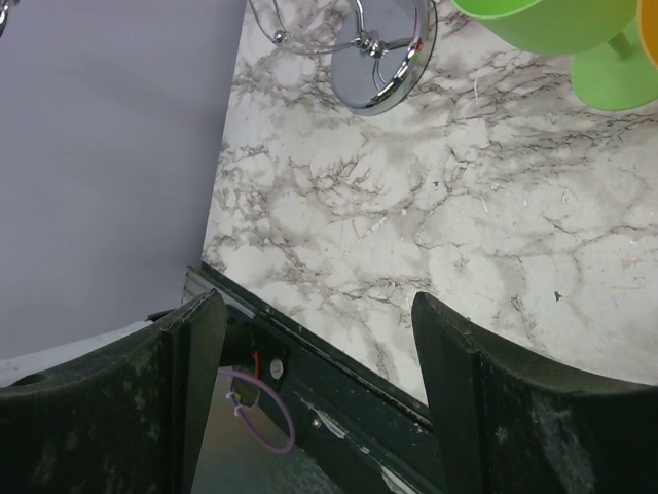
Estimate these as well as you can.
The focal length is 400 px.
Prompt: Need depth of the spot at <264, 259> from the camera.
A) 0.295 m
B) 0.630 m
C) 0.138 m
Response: B

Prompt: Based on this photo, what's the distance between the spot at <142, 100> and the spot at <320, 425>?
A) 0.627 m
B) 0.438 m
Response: A

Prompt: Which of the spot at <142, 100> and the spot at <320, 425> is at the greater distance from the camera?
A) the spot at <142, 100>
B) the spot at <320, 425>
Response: A

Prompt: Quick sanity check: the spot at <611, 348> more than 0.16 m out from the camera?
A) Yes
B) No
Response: A

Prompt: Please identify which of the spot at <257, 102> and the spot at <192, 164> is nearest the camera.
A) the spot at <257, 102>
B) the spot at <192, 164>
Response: A

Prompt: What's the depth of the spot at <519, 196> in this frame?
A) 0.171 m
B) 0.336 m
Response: B

